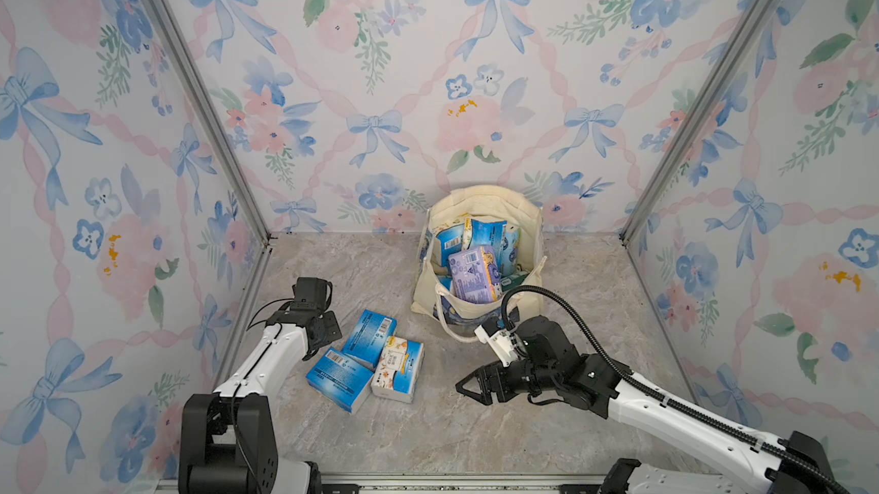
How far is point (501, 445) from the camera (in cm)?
83.6
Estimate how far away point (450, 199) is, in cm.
93.8
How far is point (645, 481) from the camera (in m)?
0.621
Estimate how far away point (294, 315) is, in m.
0.652
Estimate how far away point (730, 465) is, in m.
0.441
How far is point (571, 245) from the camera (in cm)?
121.7
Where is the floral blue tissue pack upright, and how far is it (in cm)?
(510, 237), 95.2 cm
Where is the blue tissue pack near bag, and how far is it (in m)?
(450, 240), 0.939 m
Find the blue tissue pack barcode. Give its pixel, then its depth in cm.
(483, 233), 89.6 cm
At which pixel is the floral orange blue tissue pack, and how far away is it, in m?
(399, 366), 0.875 m
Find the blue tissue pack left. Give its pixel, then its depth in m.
(345, 379), 0.853 m
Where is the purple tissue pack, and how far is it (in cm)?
(475, 273), 84.4 cm
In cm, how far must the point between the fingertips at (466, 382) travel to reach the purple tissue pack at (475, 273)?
23.7
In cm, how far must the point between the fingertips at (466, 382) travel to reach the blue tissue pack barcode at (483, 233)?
34.7
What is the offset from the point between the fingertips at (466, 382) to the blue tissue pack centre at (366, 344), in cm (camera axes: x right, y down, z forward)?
-22.4, -4.6, 15.8
